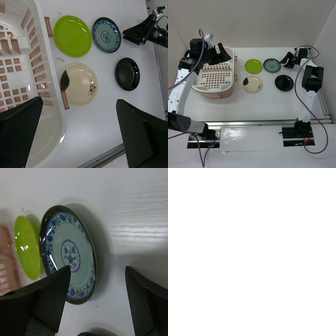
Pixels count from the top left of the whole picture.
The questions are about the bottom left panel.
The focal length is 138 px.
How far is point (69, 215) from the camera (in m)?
0.188
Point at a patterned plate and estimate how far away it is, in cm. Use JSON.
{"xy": [70, 255], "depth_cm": 21.7}
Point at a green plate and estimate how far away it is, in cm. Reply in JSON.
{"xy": [28, 248], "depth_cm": 33.6}
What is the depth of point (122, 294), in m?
0.163
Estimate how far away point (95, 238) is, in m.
0.175
